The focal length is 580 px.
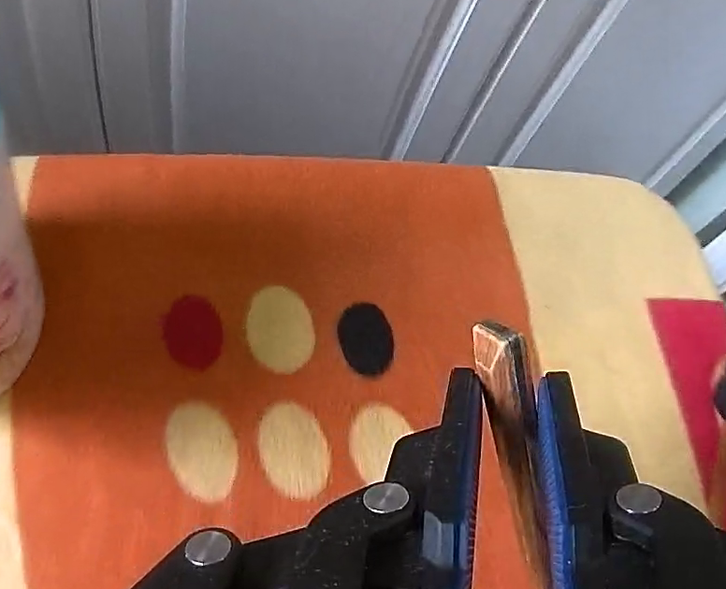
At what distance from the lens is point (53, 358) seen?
0.23 meters

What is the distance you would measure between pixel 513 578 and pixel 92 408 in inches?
7.80

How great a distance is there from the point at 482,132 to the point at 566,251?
436 millimetres

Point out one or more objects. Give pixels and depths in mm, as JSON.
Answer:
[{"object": "dark flat utensil handle", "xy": [507, 391], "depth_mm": 113}, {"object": "orange patterned cloth", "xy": [140, 241], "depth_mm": 268}]

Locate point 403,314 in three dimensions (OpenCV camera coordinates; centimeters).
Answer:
(2.0, 1.0, 28.1)

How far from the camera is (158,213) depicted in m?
0.28

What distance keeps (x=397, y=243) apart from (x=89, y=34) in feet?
1.41

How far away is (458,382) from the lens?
0.378ft

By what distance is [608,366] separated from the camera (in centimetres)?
29.2

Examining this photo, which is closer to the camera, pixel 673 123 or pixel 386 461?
pixel 386 461

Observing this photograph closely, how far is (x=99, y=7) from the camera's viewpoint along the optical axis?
472 millimetres

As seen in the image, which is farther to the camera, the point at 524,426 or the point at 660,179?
the point at 660,179

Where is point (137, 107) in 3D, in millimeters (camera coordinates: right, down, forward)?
(-269, -204, 607)

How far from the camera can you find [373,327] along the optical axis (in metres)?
0.28

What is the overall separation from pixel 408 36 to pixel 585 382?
1.386 ft

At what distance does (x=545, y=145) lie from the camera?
753 millimetres

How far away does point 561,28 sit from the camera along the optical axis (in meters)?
0.55

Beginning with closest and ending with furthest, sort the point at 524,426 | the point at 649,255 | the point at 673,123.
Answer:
the point at 524,426 → the point at 649,255 → the point at 673,123
